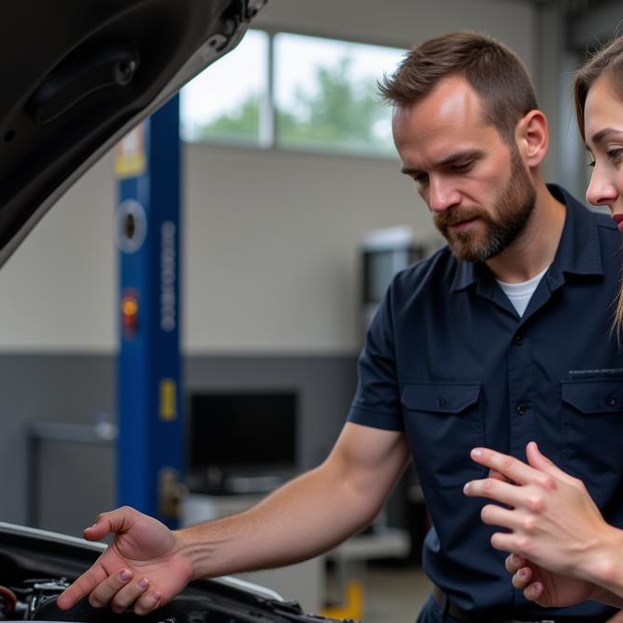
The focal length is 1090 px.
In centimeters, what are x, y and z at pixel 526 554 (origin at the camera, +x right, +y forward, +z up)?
(22, 110, -25)

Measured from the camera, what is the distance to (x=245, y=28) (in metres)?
1.69

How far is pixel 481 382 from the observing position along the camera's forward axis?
183 cm

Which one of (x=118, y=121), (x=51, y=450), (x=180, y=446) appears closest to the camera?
(x=118, y=121)

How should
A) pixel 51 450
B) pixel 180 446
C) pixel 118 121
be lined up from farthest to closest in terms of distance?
pixel 51 450 → pixel 180 446 → pixel 118 121

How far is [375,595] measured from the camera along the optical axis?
649cm

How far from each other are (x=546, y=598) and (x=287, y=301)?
19.1 ft

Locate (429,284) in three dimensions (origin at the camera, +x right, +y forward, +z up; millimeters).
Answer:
(213, 1955, 49)

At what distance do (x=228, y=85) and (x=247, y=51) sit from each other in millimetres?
247

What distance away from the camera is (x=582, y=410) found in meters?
1.74

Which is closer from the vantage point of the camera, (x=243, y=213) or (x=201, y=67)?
(x=201, y=67)

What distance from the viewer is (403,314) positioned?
1953 mm

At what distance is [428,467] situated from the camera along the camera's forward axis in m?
1.86

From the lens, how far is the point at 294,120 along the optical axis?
722 cm

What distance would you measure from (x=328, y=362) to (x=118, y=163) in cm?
310

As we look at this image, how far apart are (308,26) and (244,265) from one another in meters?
1.58

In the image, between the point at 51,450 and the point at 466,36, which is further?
the point at 51,450

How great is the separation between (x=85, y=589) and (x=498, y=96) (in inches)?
39.6

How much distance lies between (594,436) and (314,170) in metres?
5.64

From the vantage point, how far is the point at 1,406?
619cm

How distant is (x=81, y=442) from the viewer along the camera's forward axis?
5.93m

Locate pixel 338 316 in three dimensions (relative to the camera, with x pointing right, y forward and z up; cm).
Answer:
(18, 733, -3)
